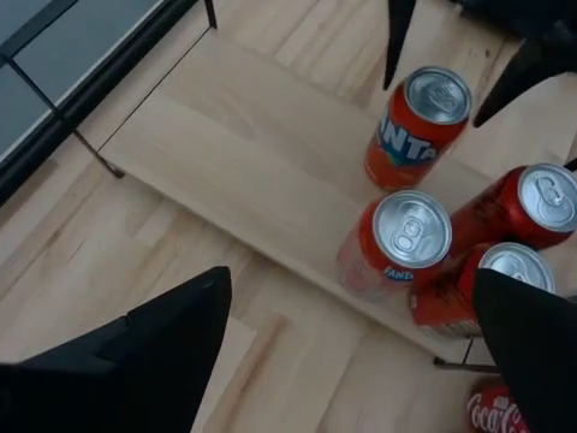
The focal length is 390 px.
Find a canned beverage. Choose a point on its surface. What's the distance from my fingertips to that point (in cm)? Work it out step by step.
Where the fingertips would meet: pixel (356, 288), depth ≈ 11.0 cm
Canned beverage: pixel (422, 124), depth ≈ 29.7 cm
Forward = object depth − fingertip depth = 29.7 − 11.0 = 18.7 cm
Right of the fingertips ≈ 6.8 cm
Down from the fingertips ≈ -9.2 cm
Distance = √(forward² + right² + down²) = √(18.7² + 6.8² + (-9.2)²) = 21.9 cm
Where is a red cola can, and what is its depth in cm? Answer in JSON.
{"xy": [527, 211], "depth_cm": 27.6}
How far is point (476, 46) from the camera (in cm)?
54.4
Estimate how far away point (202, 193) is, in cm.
38.0
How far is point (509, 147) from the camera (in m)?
0.493
